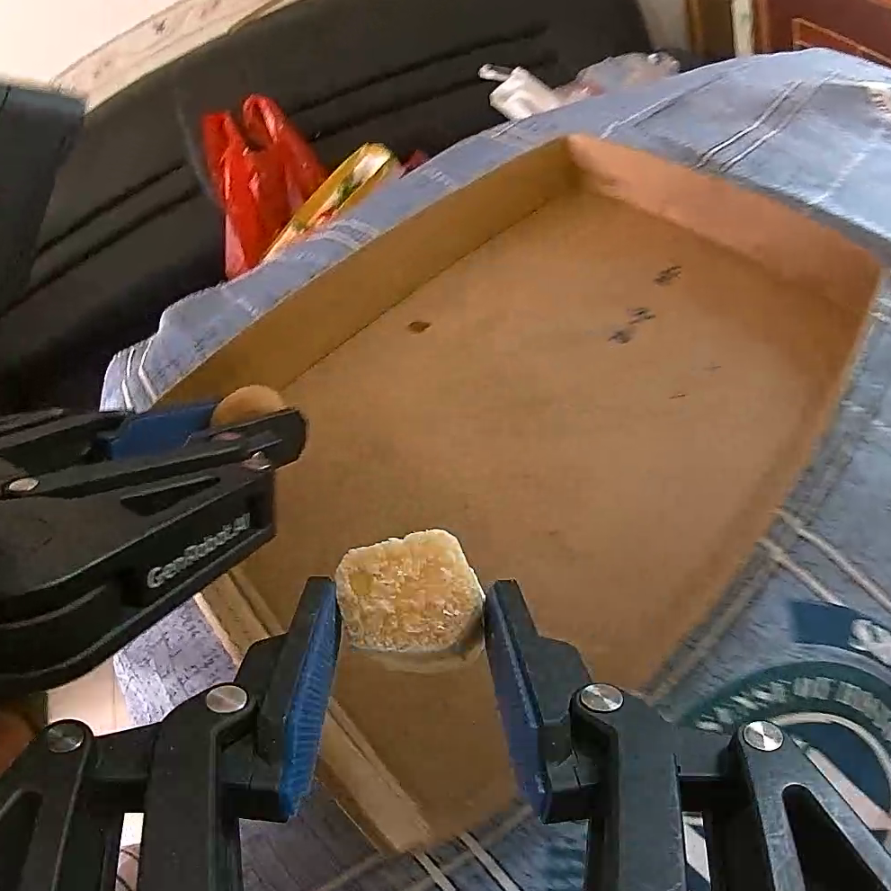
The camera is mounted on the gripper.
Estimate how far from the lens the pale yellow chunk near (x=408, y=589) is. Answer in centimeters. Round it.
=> around 11 centimeters
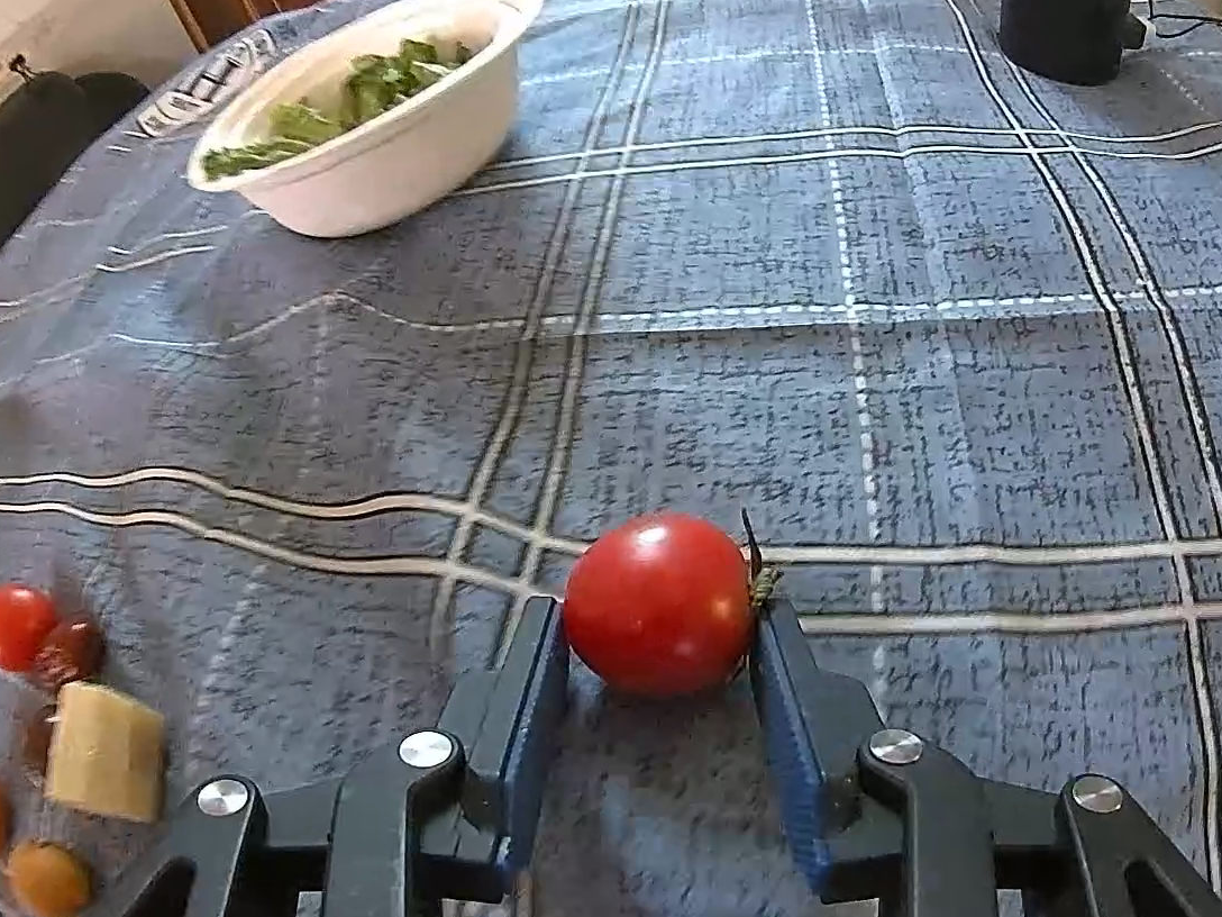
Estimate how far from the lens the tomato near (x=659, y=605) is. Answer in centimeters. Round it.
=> around 11 centimeters
